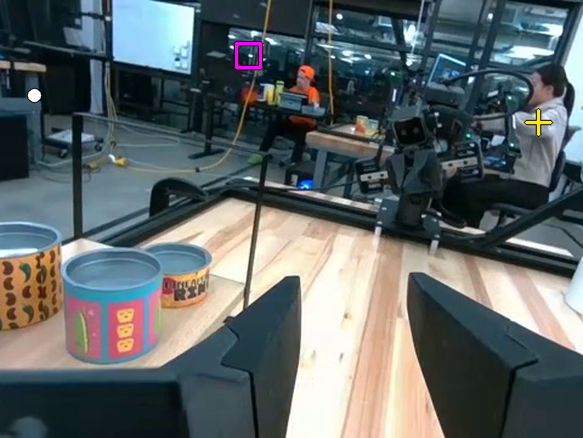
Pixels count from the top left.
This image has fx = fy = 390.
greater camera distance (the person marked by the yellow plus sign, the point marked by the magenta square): The point marked by the magenta square.
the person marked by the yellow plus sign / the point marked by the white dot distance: 3.82 meters.
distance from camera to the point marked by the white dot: 3.49 meters.
